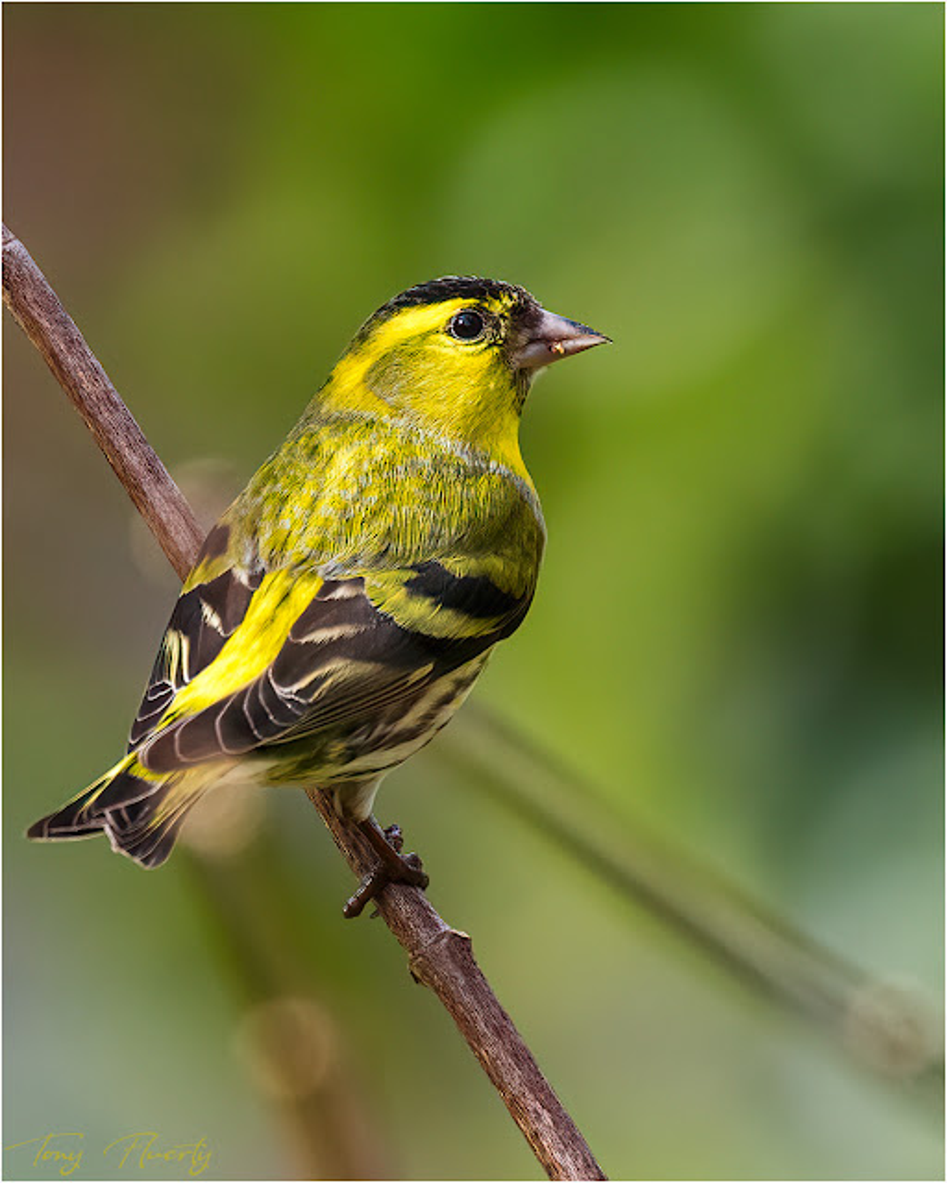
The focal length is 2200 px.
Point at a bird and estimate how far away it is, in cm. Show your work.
Pixel: (350, 581)
Opposite edges: (156, 864), (533, 298)
Size in pixels = √((533 - 156)² + (864 - 298)²) = 680 px
Real size ≈ 8.6 cm
Distance from the camera = focal length · real size / size in pixels = 2200 · 8.6 / 680 = 27.8 cm
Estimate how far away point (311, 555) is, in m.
0.276
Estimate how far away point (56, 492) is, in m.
0.358
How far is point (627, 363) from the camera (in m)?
0.348
